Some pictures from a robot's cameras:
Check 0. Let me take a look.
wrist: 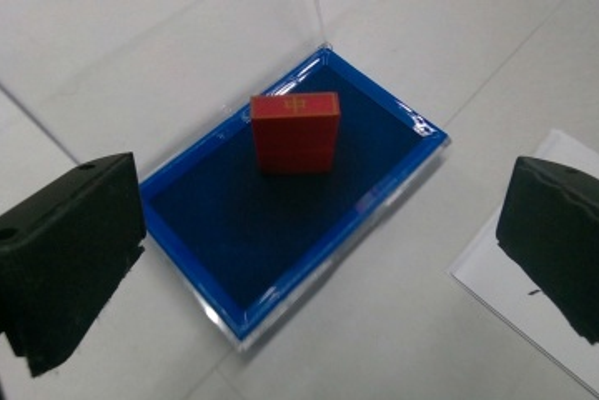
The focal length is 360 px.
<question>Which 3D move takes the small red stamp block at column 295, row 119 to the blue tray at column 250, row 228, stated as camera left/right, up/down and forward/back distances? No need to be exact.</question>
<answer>left: 20 millimeters, down: 42 millimeters, forward: 26 millimeters</answer>
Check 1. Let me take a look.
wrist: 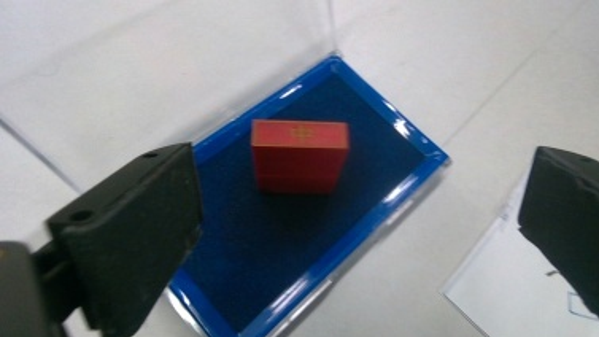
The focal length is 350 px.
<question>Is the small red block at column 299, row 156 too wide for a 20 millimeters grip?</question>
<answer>yes</answer>
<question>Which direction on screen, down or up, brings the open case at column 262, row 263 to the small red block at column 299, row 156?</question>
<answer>up</answer>
